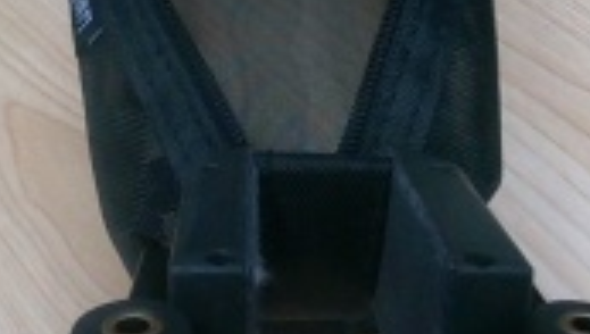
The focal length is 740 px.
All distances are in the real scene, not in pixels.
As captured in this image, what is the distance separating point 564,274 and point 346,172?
106mm

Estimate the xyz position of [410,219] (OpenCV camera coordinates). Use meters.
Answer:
(0.013, 0.006, 0.088)

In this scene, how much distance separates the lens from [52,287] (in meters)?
0.175

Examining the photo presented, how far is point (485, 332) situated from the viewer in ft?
0.253

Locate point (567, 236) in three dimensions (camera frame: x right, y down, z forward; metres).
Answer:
(0.067, 0.017, 0.187)

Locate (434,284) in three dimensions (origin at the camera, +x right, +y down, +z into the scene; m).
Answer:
(0.014, 0.012, 0.079)

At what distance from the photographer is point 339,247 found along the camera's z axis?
101mm

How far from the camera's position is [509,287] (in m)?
0.076

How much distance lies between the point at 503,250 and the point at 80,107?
15.2 cm

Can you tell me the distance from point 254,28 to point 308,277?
13.5cm

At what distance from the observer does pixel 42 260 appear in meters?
0.179

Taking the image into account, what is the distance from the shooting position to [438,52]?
0.407ft

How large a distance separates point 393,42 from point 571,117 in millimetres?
106

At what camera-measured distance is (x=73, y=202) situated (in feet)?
0.617

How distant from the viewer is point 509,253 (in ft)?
0.257

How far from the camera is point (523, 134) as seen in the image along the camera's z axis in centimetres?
20.4

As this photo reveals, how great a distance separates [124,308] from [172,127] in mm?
43
